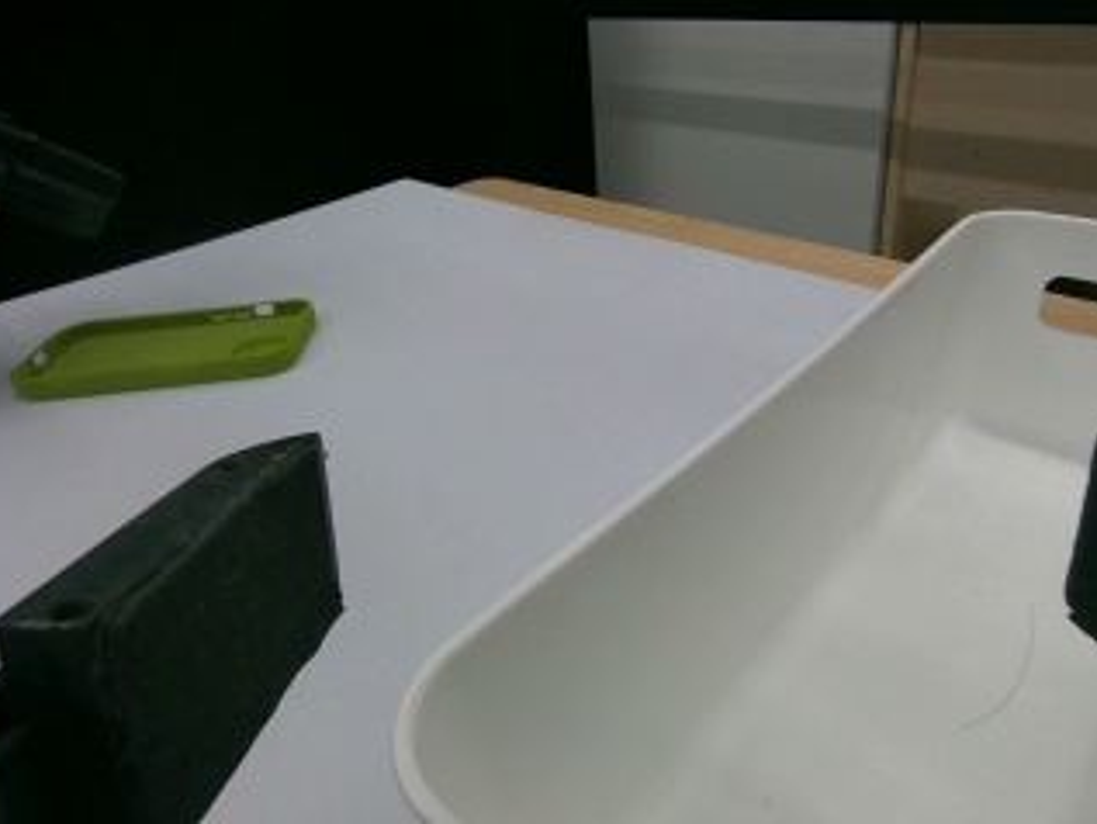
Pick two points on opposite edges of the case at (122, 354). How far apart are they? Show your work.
Actual size: about 15.8 cm
Endpoints: (13, 367), (309, 334)
Size in the image = sqrt((309 - 13)^2 + (367 - 334)^2) = 298 px
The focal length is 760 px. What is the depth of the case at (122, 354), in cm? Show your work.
Depth = focal length * actual size / size in the image = 760 * 15.8 / 298 = 40.3 cm
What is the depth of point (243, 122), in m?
1.11
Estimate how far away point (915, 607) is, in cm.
24.1
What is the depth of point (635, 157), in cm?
184.0
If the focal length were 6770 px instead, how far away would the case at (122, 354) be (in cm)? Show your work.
Depth = focal length * actual size / size in the image = 6770 * 15.8 / 298 = 358.9 cm
